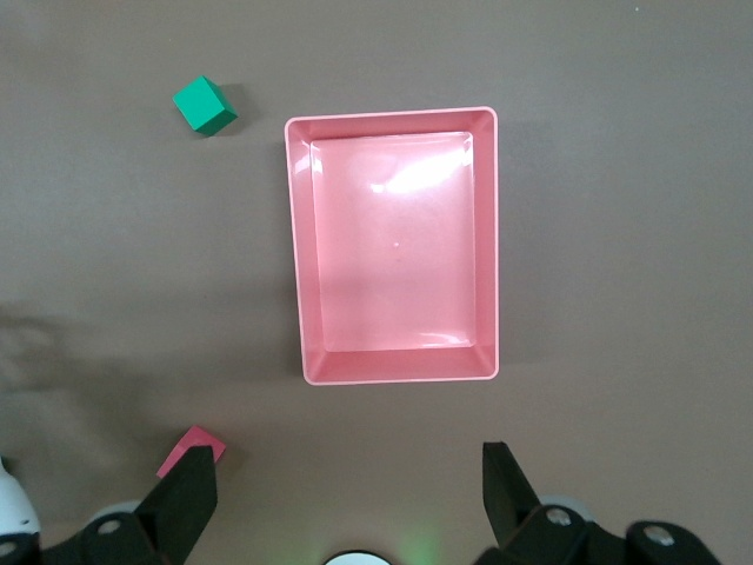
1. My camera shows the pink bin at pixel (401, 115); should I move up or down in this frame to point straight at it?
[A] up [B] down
[A]
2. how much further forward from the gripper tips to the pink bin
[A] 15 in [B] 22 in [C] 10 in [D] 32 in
[A]
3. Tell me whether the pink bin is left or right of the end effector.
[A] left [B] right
[B]
